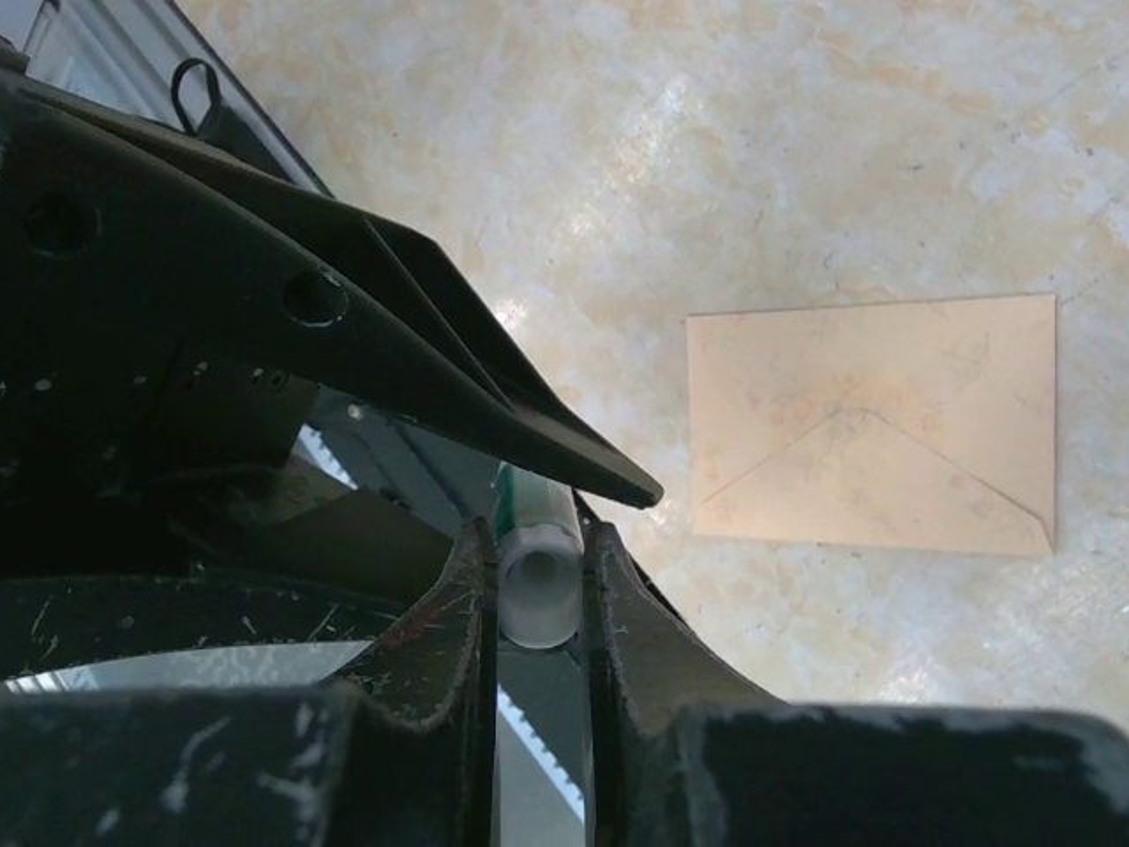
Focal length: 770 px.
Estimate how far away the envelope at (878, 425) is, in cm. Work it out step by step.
Actual size ≈ 16.0 cm
Edges: (690, 425), (1054, 425)
Size in pixels = 1054 - 690 = 364 px
Distance from the camera = focal length * actual size / size in pixels = 770 * 16.0 / 364 = 33.8 cm
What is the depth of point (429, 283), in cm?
16.6
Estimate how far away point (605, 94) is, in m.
0.396
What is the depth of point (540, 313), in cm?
42.7
